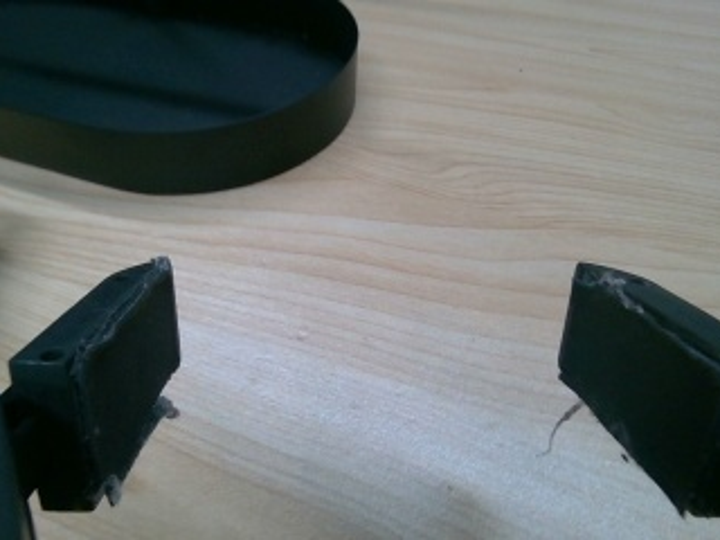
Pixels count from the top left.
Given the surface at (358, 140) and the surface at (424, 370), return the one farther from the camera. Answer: the surface at (358, 140)
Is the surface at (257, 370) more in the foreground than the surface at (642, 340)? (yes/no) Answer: no
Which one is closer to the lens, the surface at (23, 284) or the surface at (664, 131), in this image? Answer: the surface at (23, 284)
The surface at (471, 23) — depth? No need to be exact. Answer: 0.31 m
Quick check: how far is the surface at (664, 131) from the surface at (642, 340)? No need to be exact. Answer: 0.20 m
